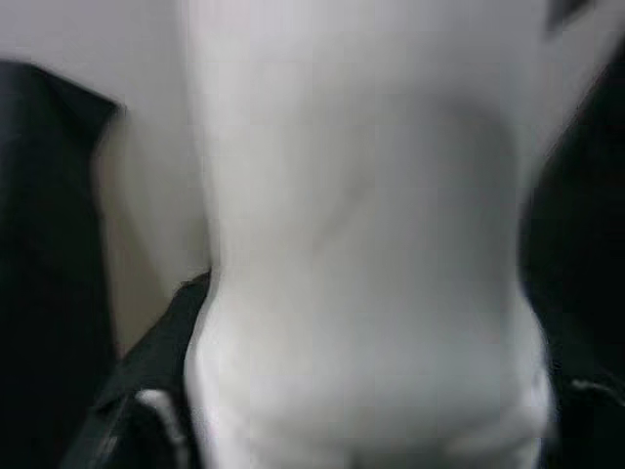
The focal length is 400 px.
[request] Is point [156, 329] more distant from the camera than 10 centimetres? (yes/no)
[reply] no
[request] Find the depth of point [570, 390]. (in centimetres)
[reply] Somewhere near 5.9 centimetres.
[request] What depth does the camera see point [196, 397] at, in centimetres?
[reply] Roughly 6.1 centimetres from the viewpoint.
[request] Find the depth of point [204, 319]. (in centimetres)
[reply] It's about 6.9 centimetres away.
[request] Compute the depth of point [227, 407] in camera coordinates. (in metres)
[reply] About 0.062 metres from the camera.
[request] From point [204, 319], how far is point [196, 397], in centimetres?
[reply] About 1.3 centimetres.
